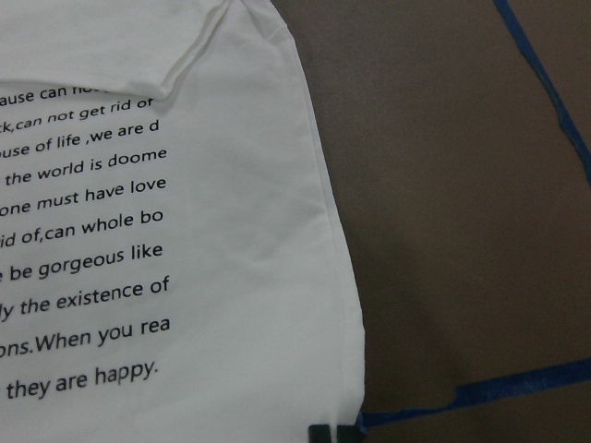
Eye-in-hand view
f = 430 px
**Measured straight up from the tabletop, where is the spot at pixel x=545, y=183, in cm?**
0.0 cm

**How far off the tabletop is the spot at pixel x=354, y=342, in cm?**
1.5 cm

